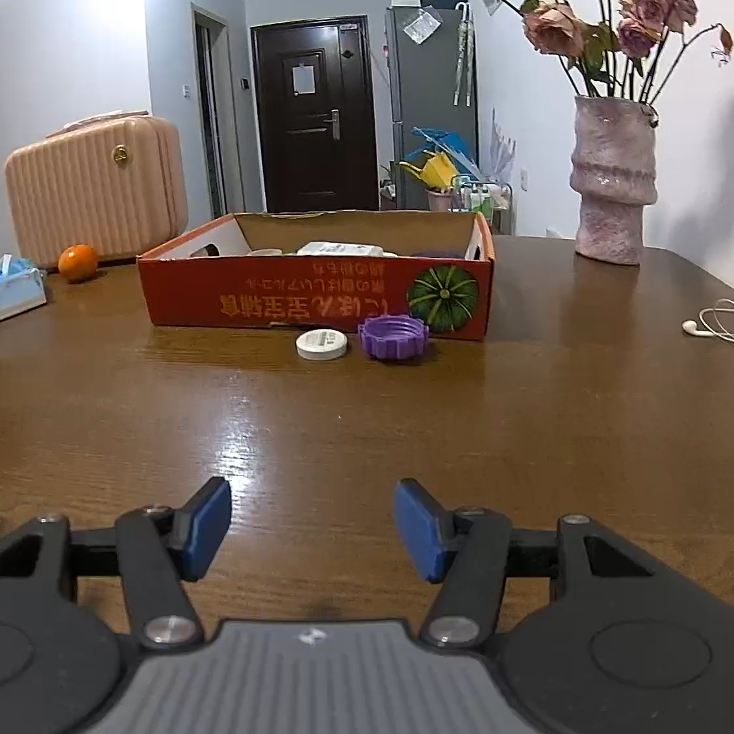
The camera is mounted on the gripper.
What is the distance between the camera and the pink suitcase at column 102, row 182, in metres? roughly 0.672 metres
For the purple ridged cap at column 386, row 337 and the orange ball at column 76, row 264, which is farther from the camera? the orange ball
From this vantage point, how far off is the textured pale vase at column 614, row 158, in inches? roughly 20.3 inches
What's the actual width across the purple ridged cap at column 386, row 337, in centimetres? roughly 5.4 centimetres
